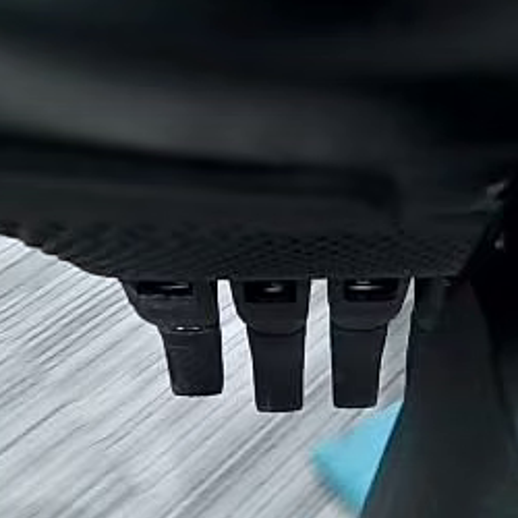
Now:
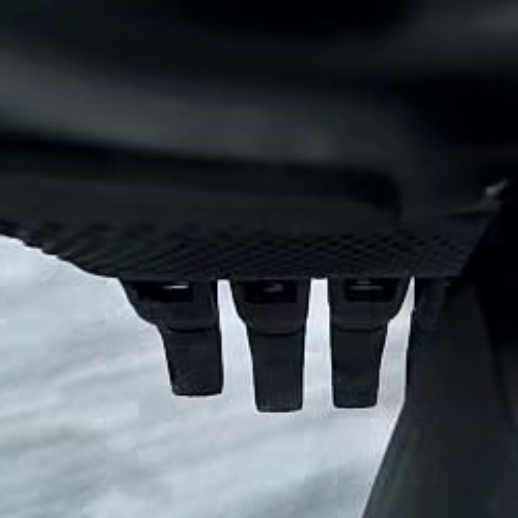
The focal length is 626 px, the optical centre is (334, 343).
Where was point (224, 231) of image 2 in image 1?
on the gripper
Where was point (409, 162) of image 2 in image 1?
on the gripper
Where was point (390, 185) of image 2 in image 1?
on the gripper
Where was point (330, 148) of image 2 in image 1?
on the gripper
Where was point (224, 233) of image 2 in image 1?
on the gripper
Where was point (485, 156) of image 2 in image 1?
on the gripper
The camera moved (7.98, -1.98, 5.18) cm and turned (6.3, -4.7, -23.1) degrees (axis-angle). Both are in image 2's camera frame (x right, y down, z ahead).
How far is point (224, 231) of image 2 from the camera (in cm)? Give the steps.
Same point in image 1: it moves with the camera, so can't triangulate
Depth ≈ 7.3 cm
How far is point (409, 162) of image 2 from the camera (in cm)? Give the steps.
Same point in image 1: it moves with the camera, so can't triangulate
Depth ≈ 6.3 cm
